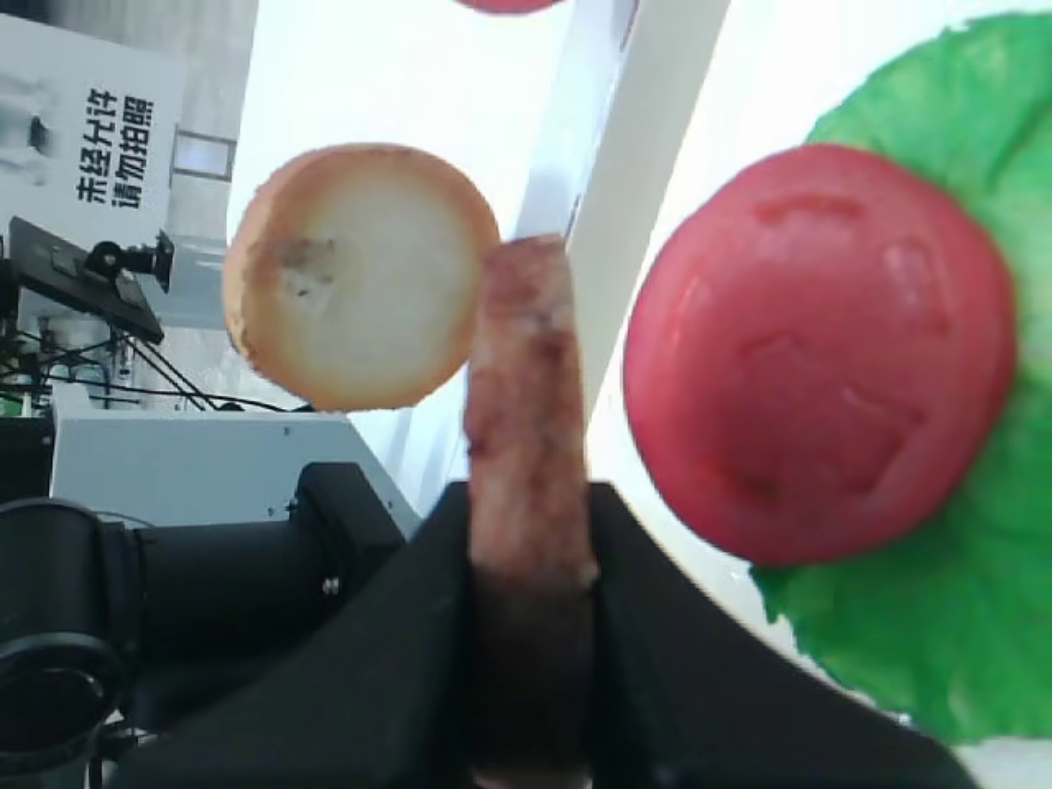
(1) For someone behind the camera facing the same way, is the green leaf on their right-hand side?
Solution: yes
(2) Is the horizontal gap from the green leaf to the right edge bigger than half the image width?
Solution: no
